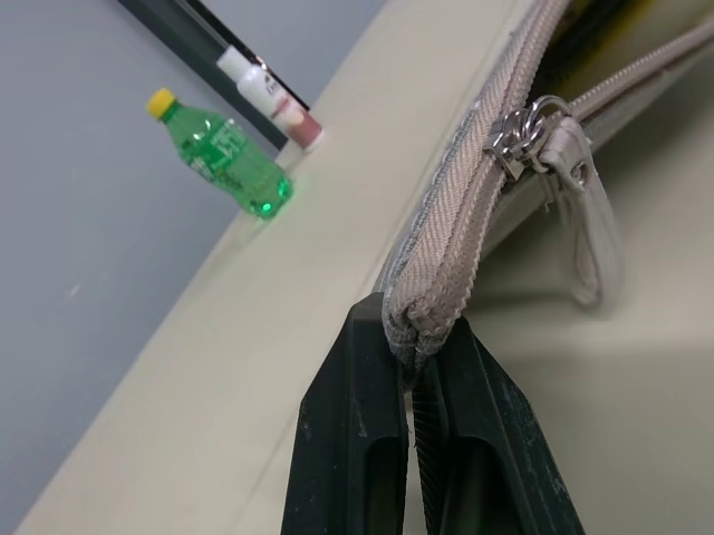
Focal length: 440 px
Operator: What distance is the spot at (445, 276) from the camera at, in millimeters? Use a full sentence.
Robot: The distance from the camera to the spot at (445, 276) is 66mm.
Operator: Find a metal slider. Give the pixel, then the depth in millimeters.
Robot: (524, 136), 78mm
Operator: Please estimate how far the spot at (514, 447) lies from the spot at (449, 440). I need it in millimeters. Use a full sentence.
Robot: From the spot at (514, 447) to the spot at (449, 440) it is 9mm.
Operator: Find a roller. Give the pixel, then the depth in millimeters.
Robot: I can't answer that: there isn't a roller in the photo.
